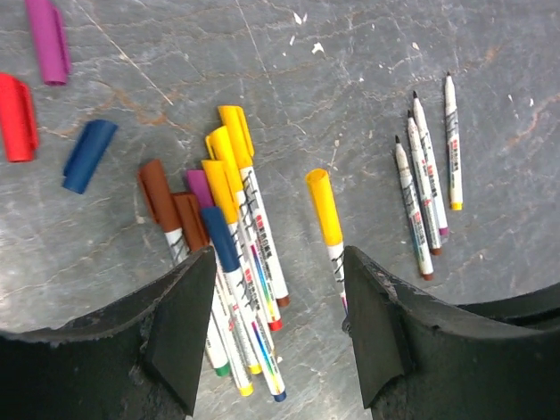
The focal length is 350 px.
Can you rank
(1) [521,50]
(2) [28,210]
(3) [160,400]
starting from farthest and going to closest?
(1) [521,50], (2) [28,210], (3) [160,400]

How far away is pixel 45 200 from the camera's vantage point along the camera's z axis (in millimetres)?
181

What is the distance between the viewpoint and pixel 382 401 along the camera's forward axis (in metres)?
0.090

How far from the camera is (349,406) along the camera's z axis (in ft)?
0.933

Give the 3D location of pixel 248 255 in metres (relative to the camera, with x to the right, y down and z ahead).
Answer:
(-0.021, 0.030, 0.227)

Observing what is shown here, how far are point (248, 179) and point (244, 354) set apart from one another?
0.114 metres

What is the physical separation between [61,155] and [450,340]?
19.9 centimetres

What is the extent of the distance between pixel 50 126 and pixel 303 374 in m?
0.232

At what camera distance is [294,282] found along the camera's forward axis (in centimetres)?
25.6

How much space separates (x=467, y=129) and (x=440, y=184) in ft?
0.233

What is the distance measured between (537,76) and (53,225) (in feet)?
1.720

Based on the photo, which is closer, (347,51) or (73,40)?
(73,40)

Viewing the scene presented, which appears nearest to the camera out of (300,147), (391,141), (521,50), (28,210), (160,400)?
(160,400)

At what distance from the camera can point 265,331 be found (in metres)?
0.232

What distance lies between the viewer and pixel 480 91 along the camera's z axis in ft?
1.188

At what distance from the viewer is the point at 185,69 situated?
215 millimetres

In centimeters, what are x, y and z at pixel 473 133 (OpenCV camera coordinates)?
(20.1, -8.0, 35.7)

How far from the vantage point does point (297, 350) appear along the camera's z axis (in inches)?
10.20

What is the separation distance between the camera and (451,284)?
345 millimetres

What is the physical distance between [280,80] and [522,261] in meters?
0.369

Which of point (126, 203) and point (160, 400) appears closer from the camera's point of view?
point (160, 400)

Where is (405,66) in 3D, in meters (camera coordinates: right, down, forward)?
(0.112, -0.128, 0.307)

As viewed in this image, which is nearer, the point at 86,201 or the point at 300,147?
the point at 86,201
